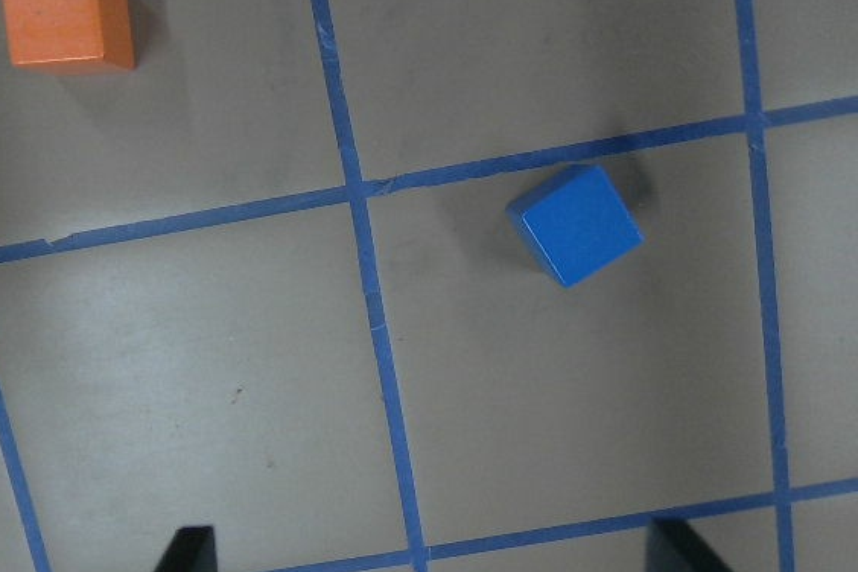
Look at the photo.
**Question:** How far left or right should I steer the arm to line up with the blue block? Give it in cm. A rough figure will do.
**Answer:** 9 centimeters to the right

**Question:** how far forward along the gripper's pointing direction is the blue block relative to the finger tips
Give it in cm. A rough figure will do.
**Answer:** 22 centimeters

